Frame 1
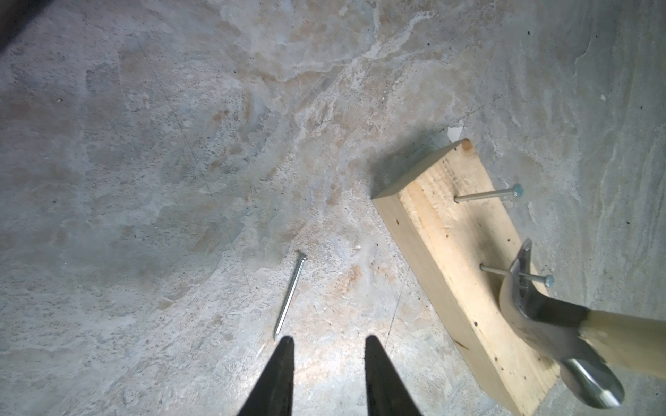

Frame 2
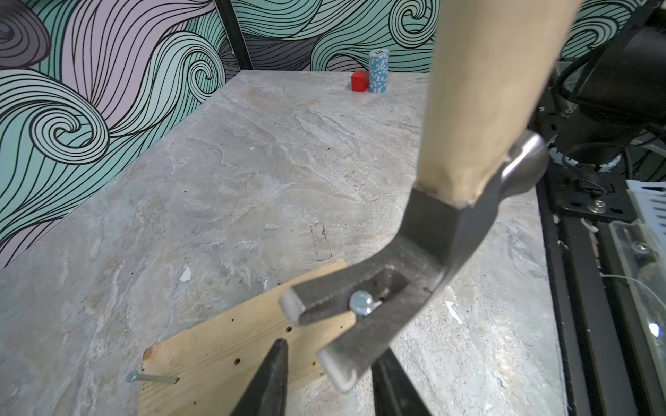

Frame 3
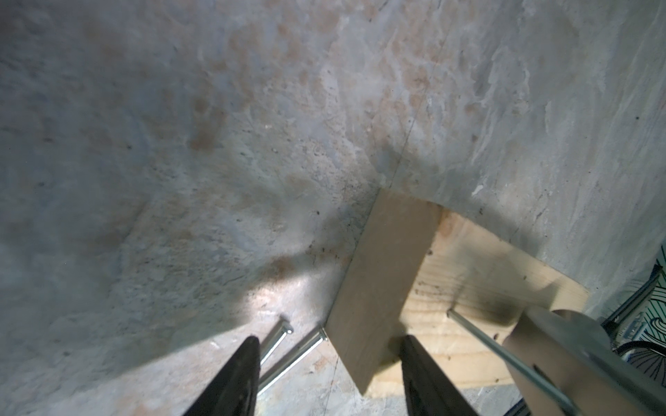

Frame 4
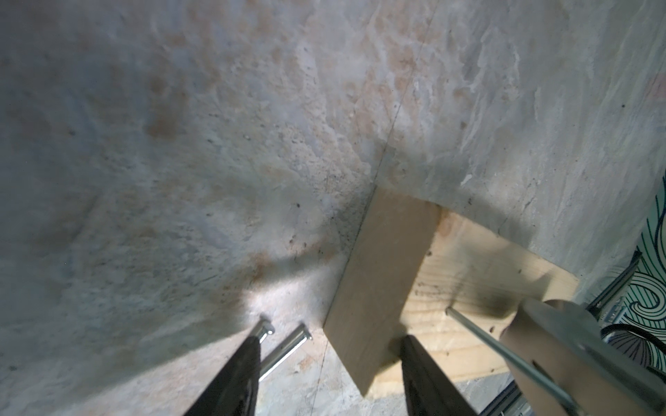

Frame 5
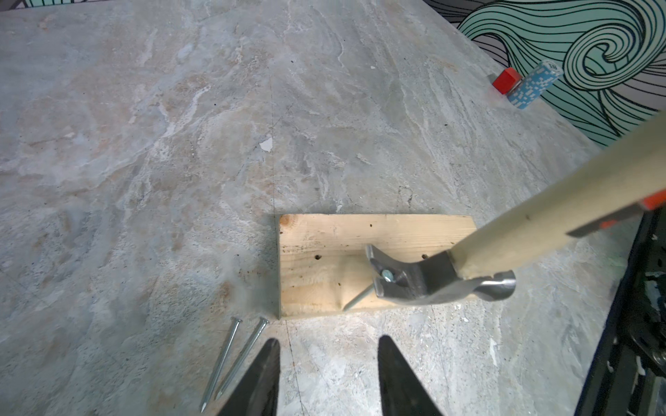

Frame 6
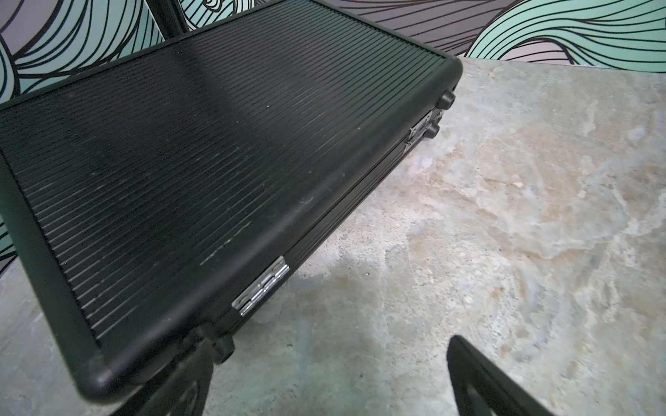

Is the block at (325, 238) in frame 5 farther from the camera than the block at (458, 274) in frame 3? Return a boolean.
True

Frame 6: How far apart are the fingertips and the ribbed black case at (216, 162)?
About 11.2 cm.

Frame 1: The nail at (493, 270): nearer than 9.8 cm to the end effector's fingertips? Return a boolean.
False

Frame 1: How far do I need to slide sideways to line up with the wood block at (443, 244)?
8.3 cm to the right.

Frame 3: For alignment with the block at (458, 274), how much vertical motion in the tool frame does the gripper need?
2.0 cm up.

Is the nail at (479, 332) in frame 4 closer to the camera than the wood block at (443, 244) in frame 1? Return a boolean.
True

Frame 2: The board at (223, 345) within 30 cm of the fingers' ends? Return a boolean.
True

